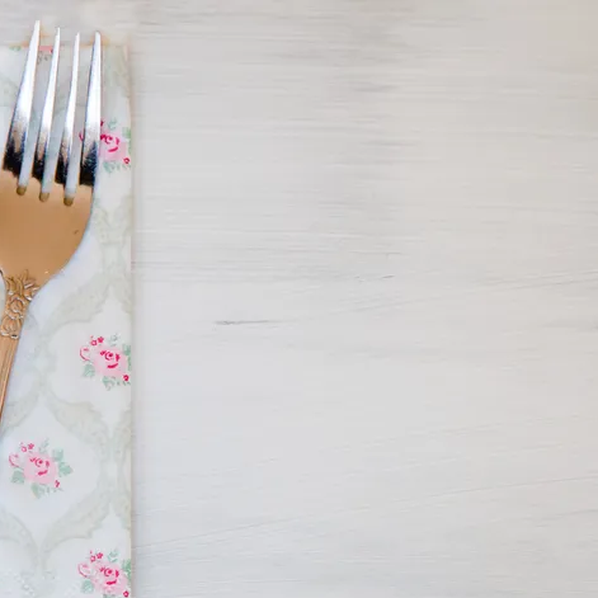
Depth of the silver fork @ (26, 265) from the viewer, in meters? Answer: 0.319
Along the viewing direction, how far away is the fork tine @ (46, 123), in meters? Answer: 0.324
How far does the fork head lie from the point of view of this shot, in meters? Answer: 0.322
How far does the camera sit from the spot at (375, 273), in meters? Answer: 0.338
Is the spot at (349, 259) less than 0.2 m away from where the picture was taken? True or false? Answer: false
How far into the scene is the spot at (392, 319), counting from the camera, in meters? Answer: 0.337
